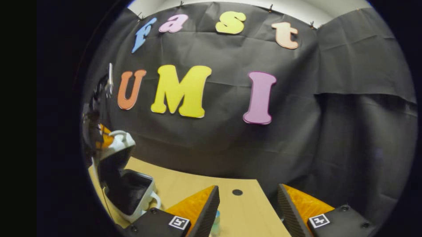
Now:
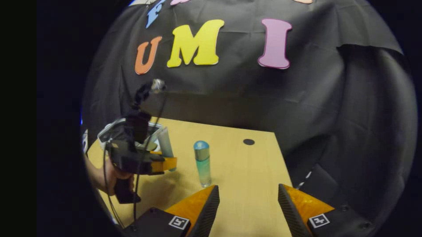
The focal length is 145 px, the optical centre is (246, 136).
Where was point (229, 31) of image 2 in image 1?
[215, 83]
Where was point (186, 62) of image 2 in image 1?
[172, 111]
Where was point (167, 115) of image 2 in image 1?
[153, 162]
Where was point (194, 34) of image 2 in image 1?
[179, 80]
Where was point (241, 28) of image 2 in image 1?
[227, 79]
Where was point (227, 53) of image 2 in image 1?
[214, 107]
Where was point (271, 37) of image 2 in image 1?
[256, 93]
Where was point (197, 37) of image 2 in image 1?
[183, 84]
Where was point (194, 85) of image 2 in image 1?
[179, 136]
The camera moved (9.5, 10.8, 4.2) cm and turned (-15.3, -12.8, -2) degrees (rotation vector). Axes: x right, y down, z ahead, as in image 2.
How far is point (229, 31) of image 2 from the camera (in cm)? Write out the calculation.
Match in image 1: (215, 83)
Lens distortion: too large to triangulate
Depth: about 57.2 cm
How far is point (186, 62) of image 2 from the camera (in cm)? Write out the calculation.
Match in image 1: (172, 111)
Lens distortion: too large to triangulate
Depth: about 66.2 cm
